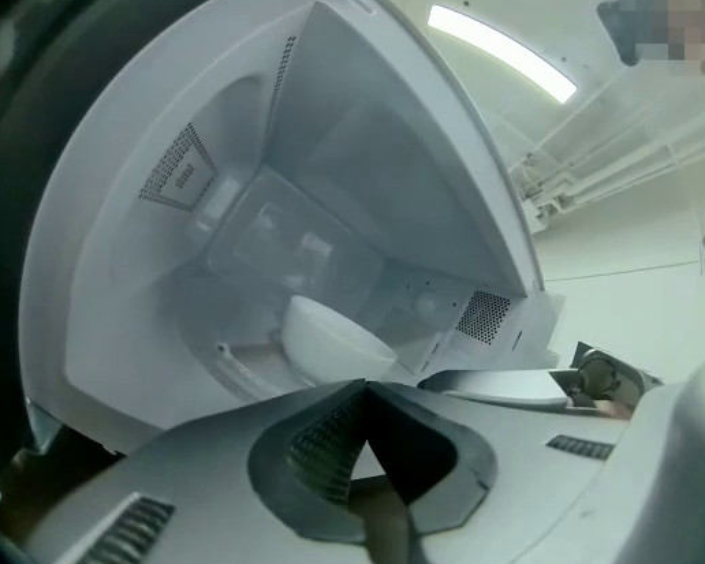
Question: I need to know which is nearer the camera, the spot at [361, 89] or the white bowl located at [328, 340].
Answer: The spot at [361, 89]

